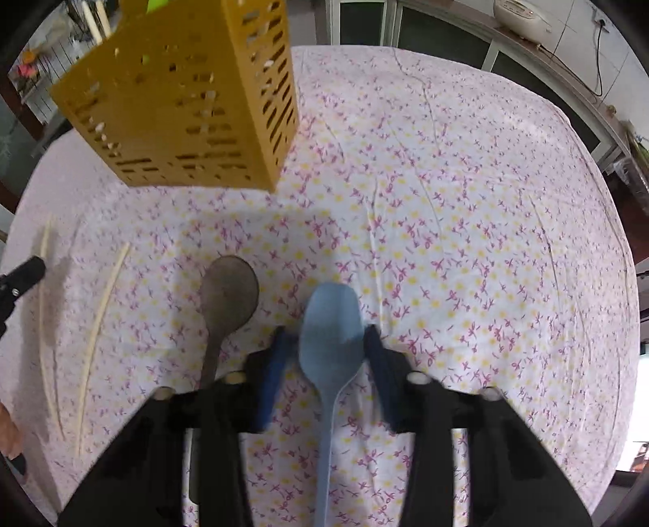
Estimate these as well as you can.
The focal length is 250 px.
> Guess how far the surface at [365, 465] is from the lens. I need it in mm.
100 millimeters
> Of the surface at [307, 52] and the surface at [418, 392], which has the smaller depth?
the surface at [418, 392]
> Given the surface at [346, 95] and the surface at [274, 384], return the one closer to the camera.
the surface at [274, 384]
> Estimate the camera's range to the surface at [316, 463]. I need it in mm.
102 millimeters
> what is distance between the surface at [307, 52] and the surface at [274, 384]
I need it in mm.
336 millimeters
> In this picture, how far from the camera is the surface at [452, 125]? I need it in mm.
174 millimeters
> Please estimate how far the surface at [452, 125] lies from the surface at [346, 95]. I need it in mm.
98 millimeters
